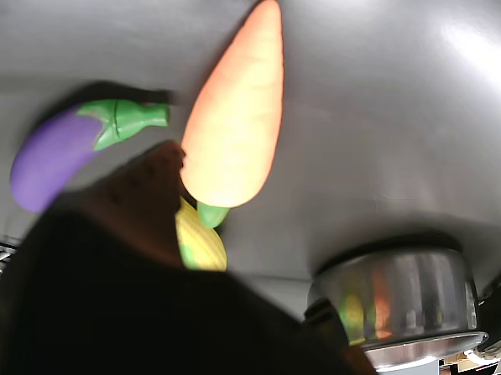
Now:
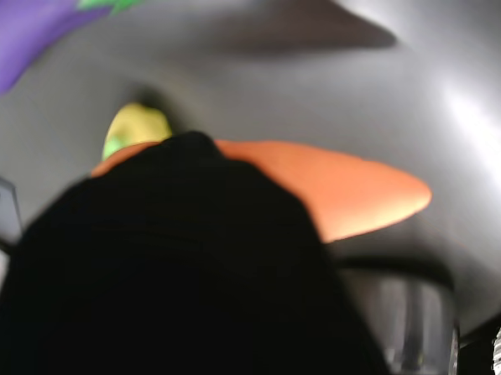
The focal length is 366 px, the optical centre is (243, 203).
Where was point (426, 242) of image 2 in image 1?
[421, 221]
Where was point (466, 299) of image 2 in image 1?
[481, 250]
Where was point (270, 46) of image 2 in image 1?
hidden
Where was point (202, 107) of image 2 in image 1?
hidden
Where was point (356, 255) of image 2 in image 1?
[369, 245]
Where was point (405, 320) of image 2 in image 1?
[420, 288]
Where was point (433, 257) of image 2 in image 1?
[433, 229]
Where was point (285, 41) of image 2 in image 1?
hidden
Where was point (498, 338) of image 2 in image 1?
out of view
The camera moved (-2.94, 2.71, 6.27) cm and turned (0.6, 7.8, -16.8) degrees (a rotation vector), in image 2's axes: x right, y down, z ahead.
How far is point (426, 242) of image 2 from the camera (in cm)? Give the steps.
In image 1: (421, 221)
Lens distortion: too large to triangulate
Estimated depth ≈ 22.8 cm
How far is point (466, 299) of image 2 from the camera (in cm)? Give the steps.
In image 1: (481, 250)
Lens distortion: too large to triangulate
Estimated depth ≈ 28.9 cm
